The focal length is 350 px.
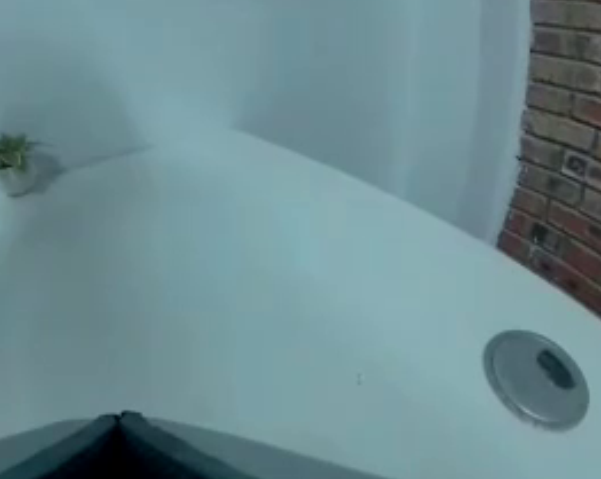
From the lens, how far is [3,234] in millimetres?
265

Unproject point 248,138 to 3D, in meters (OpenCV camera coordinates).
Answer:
(-0.070, -0.151, 0.519)

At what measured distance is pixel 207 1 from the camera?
1.481 ft

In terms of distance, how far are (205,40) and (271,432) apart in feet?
1.69

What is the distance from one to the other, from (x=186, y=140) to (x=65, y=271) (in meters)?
0.33

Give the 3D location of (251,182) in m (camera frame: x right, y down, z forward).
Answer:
(-0.051, -0.063, 0.384)

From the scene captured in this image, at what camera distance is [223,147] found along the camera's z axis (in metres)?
0.48

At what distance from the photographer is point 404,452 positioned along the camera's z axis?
0.506 feet

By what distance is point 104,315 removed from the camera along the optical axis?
0.20m

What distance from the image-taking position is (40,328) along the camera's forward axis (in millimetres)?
177

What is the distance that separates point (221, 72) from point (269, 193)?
0.27m

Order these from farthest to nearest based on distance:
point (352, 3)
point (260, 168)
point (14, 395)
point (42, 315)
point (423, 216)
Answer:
1. point (352, 3)
2. point (260, 168)
3. point (423, 216)
4. point (42, 315)
5. point (14, 395)

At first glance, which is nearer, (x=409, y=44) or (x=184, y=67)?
(x=184, y=67)

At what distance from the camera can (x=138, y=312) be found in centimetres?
20.5

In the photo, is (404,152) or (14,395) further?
(404,152)

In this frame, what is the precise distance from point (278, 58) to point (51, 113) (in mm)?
376

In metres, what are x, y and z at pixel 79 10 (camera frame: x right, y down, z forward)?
(-0.254, -0.313, 0.342)

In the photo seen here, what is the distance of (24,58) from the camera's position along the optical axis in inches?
12.53

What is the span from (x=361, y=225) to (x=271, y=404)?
7.27 inches

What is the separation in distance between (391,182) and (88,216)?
717 millimetres

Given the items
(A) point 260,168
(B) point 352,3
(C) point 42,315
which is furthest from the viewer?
(B) point 352,3

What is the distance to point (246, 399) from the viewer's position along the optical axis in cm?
16.6

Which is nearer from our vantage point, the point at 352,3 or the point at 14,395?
the point at 14,395
